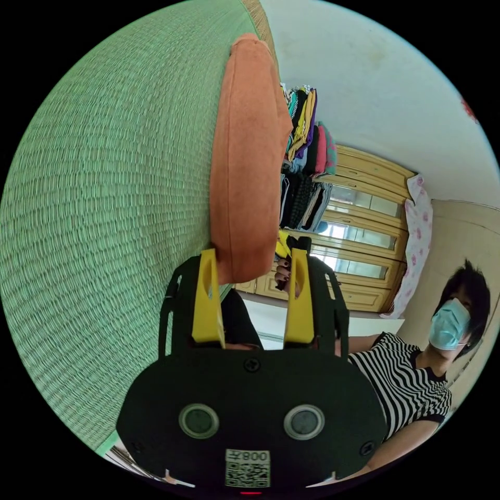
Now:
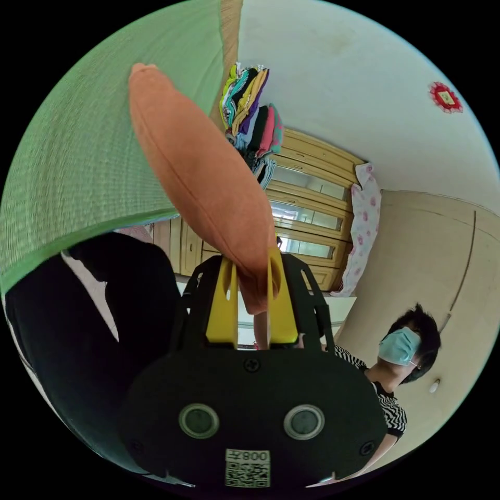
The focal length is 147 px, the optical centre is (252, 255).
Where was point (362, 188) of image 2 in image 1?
[415, 203]
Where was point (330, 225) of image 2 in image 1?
[383, 244]
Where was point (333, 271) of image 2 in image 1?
[385, 292]
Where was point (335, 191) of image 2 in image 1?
[388, 208]
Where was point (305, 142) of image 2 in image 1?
[356, 158]
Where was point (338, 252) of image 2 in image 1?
[391, 272]
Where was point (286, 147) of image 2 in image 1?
[339, 165]
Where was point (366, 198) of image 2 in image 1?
[419, 213]
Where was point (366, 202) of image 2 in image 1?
[419, 218]
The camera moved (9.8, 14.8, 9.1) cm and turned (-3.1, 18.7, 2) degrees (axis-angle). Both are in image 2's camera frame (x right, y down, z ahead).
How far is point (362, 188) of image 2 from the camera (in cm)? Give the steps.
In image 1: (415, 203)
Lens distortion: too large to triangulate
Depth: about 196.5 cm
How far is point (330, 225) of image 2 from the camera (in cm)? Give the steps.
In image 1: (383, 244)
Lens distortion: too large to triangulate
Depth: about 211.4 cm
